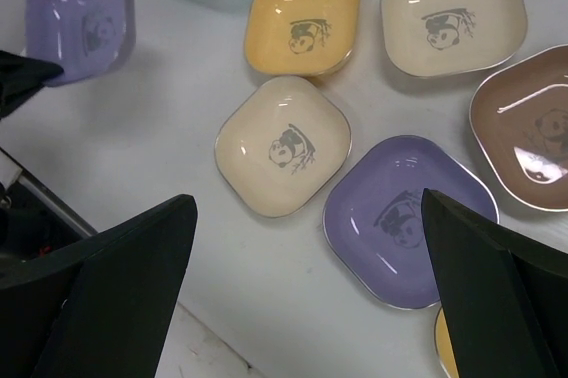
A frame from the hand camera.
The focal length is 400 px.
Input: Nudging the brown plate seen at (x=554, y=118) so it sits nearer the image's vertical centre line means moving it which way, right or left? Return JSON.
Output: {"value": "left"}
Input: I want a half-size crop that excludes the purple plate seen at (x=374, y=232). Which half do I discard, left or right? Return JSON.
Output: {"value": "right"}
